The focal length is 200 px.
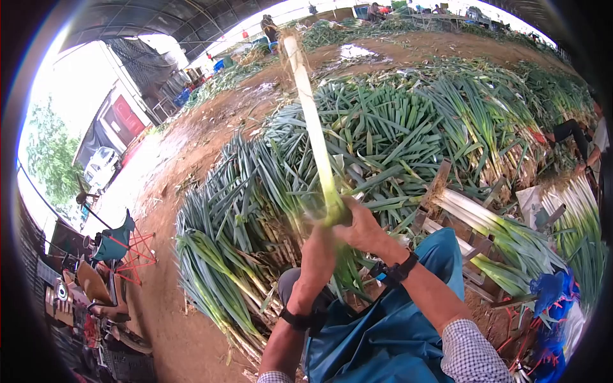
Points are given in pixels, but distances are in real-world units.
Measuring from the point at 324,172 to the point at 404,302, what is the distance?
16.23 inches

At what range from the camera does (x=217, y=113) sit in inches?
107.22

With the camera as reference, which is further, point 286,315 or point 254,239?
point 254,239

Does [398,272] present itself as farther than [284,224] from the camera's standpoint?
No

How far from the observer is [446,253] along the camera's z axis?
15.66 inches

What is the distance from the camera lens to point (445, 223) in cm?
84.2

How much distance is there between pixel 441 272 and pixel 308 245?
0.335 meters

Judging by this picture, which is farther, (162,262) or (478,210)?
(162,262)

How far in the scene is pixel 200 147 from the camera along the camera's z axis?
83.53 inches

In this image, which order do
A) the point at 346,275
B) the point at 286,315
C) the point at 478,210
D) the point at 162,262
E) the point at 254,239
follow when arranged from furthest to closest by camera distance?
the point at 162,262 > the point at 254,239 > the point at 478,210 > the point at 346,275 > the point at 286,315

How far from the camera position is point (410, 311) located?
0.385 metres

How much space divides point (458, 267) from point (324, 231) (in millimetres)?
356

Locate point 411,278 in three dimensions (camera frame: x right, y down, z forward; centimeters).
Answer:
(17.8, 15.0, 31.5)

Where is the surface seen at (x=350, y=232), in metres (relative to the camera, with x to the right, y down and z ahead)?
(0.065, 0.064, 0.355)

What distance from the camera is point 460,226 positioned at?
0.817 meters

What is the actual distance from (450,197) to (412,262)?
21.72 inches

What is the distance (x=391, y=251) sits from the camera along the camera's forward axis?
325mm

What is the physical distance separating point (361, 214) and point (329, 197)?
7.0cm

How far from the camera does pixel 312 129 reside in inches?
12.91

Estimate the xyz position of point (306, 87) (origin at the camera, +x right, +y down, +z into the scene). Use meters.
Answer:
(-0.016, -0.186, 0.293)

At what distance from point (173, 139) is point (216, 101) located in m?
1.122

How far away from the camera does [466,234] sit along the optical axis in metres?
0.797

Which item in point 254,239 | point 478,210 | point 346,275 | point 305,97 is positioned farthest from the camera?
point 254,239
